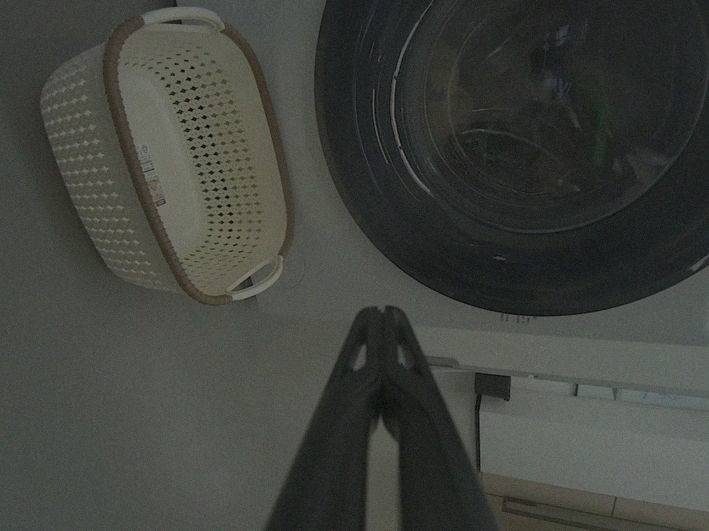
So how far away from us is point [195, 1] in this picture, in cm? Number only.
50.8
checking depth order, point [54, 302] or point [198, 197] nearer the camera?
point [54, 302]
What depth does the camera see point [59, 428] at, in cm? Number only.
46.5
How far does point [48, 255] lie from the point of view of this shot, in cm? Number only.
46.1
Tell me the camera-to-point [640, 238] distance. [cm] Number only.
41.1
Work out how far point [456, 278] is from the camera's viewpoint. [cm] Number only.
50.0
